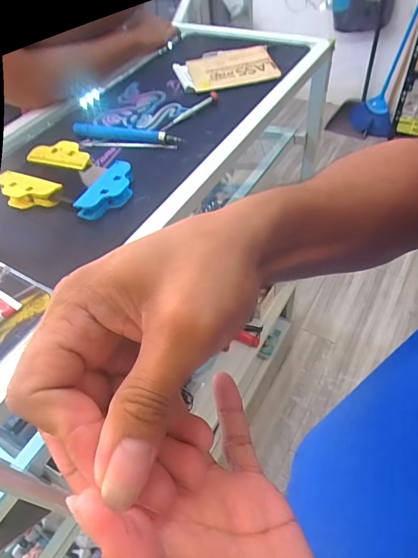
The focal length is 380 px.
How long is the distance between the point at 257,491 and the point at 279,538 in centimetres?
1.9

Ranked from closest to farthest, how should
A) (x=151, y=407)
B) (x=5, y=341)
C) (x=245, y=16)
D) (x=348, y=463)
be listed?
(x=151, y=407), (x=348, y=463), (x=5, y=341), (x=245, y=16)

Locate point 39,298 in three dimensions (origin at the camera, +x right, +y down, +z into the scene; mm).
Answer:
(-186, 21, 413)

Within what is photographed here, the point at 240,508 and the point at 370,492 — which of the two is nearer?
the point at 240,508

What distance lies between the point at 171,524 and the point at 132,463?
0.04 metres

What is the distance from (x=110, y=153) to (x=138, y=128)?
0.234 feet

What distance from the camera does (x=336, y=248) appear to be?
0.25 meters

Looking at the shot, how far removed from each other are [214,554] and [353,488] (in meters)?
0.14

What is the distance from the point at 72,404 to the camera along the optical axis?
140mm

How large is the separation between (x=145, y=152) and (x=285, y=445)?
1.06 metres

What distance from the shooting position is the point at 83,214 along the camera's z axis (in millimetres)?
491

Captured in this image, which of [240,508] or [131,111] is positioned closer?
[240,508]

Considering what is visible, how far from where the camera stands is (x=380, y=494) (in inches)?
8.72

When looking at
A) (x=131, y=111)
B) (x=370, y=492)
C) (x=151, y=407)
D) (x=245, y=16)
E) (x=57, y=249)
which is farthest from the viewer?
(x=245, y=16)

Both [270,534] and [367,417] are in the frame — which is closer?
[270,534]

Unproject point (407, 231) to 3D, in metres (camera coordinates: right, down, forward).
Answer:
(0.160, -0.038, 0.302)

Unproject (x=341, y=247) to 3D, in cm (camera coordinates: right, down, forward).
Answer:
(8.9, -2.1, 25.4)

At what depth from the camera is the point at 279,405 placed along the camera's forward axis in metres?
1.35

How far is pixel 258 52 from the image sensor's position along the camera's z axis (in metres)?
0.83

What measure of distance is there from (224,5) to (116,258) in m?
2.46

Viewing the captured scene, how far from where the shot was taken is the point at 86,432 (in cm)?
13.7

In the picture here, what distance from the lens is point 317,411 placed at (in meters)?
1.34

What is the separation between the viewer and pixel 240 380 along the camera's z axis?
1448 millimetres
